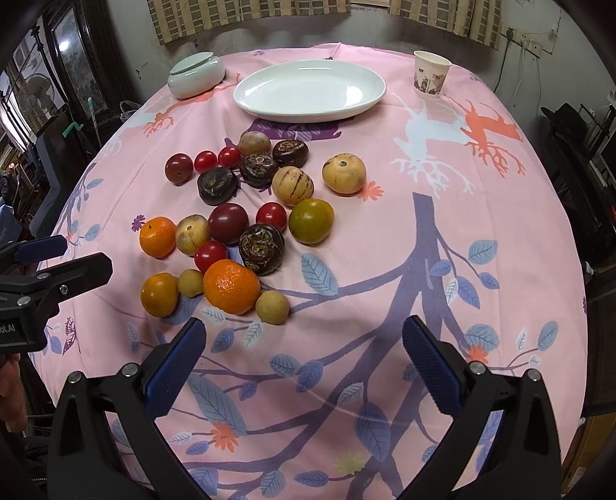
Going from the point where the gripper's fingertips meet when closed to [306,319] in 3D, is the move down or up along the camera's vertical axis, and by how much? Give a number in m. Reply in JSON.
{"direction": "down", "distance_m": 0.020}

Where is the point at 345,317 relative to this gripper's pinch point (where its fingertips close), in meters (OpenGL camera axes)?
(0.031, -0.018, -0.057)

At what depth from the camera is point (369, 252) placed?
0.695 ft

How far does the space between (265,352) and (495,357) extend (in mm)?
212

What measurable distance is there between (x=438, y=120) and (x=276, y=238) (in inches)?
12.85

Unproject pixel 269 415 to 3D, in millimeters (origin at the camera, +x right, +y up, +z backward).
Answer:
(-29, -130, -153)

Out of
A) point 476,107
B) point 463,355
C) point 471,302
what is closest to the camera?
point 463,355

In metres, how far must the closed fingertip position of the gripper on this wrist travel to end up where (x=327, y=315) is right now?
0.064

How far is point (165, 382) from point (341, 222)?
0.653ft

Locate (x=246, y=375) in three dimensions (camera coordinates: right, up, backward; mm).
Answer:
(-48, -101, -171)

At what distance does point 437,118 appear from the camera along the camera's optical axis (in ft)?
0.974

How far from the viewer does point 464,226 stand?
21.3 centimetres

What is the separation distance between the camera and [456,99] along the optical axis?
325 mm

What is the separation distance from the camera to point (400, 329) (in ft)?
0.579

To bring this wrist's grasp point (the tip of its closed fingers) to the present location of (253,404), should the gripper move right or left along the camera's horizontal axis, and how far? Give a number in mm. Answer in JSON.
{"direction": "left", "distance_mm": 42}

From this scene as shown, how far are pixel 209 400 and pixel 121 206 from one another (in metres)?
0.300

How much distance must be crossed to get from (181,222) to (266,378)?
6.61 inches

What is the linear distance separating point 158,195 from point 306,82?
0.334 meters

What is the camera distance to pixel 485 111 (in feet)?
0.988

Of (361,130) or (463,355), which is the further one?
(361,130)

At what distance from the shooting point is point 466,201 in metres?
0.225

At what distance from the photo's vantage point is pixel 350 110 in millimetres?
266

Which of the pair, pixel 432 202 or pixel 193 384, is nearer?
pixel 193 384

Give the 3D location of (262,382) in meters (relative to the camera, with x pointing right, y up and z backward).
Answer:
(-0.035, -0.106, -0.168)

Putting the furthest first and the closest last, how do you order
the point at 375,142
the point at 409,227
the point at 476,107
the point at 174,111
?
the point at 174,111 → the point at 476,107 → the point at 375,142 → the point at 409,227

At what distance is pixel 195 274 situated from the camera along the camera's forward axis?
197 mm

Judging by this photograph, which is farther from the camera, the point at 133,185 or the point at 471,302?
the point at 133,185
